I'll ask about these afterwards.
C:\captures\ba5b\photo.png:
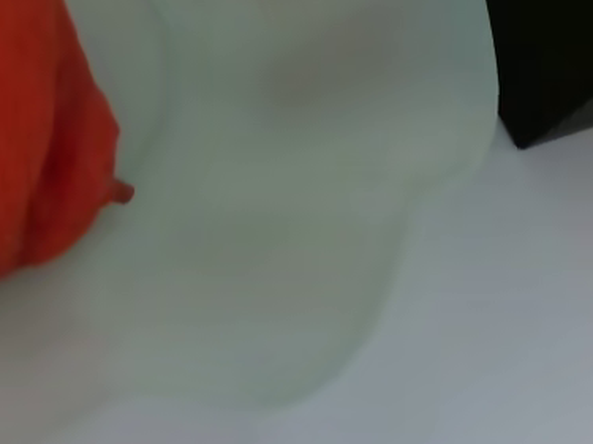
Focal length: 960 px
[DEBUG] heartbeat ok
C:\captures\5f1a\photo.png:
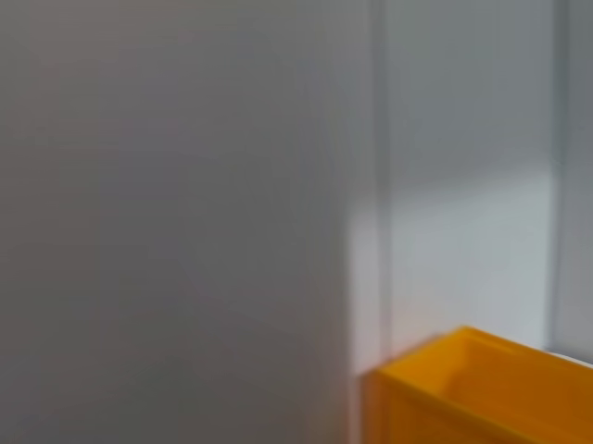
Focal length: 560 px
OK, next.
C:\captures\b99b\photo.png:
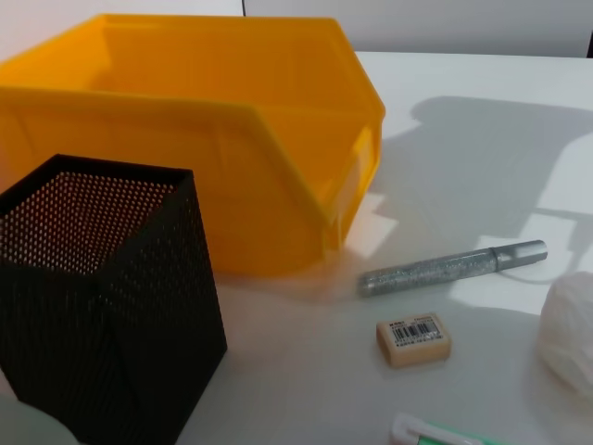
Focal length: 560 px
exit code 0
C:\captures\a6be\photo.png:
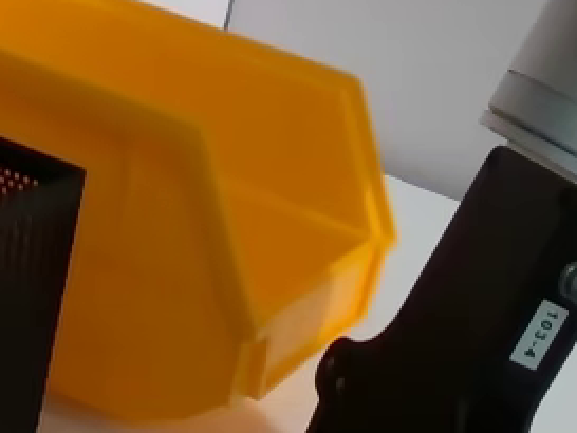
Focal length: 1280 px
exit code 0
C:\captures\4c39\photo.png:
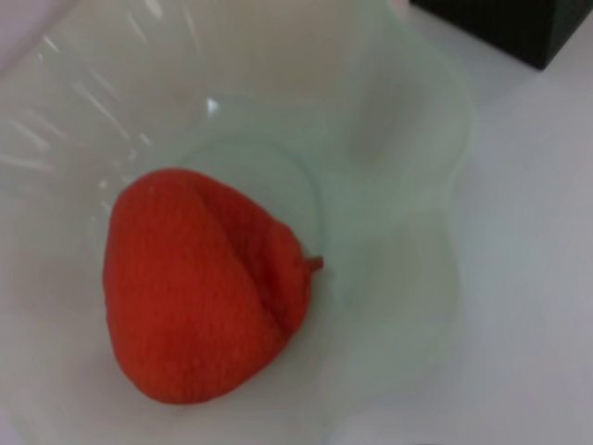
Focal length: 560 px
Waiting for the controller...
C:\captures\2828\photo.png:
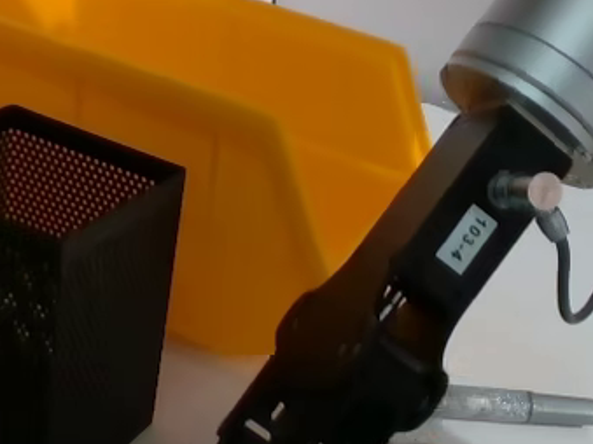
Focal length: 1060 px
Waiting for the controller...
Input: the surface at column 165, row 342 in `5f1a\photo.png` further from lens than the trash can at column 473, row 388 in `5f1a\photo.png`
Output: no
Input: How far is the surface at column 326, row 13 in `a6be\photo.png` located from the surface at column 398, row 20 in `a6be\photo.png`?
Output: about 2.0 inches
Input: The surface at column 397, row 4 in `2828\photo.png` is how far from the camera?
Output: about 33.5 inches
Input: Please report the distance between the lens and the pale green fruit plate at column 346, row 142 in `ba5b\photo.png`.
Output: about 8.9 inches
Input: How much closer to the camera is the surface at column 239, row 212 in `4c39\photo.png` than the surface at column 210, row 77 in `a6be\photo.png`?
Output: 12.8 inches
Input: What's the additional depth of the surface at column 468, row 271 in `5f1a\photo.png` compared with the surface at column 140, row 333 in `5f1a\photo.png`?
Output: about 11.0 inches
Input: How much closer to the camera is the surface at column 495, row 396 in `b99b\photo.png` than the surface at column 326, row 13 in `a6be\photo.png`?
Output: 24.2 inches
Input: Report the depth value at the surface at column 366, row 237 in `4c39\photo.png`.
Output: about 9.2 inches
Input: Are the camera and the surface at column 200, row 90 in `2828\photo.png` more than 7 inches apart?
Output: yes
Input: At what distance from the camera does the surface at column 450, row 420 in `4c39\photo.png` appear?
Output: about 8.4 inches
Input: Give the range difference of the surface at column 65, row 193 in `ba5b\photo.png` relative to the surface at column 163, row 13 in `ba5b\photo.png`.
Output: about -2.4 inches
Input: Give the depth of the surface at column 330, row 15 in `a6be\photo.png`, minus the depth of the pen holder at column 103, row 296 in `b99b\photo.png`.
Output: 27.1 inches
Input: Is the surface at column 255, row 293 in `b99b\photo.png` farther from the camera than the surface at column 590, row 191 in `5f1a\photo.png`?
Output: no
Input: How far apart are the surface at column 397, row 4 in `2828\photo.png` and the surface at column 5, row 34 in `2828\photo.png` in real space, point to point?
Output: about 18.5 inches
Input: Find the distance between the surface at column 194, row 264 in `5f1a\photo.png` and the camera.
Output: about 12.5 inches
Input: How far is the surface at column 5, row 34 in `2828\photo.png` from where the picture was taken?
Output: about 17.2 inches
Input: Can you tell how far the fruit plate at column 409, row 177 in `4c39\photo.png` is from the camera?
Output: about 8.3 inches
